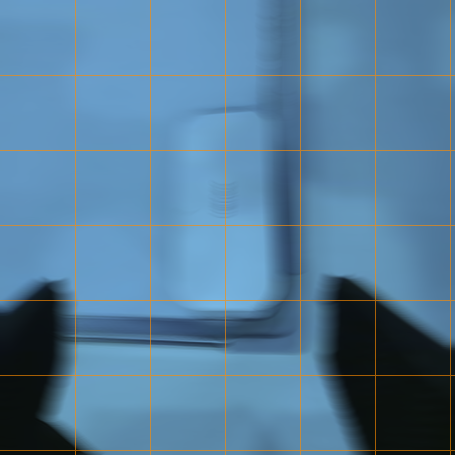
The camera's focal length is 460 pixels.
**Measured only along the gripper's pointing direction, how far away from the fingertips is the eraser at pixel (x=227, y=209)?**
Something like 187 millimetres.

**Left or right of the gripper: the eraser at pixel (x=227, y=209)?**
That's right.

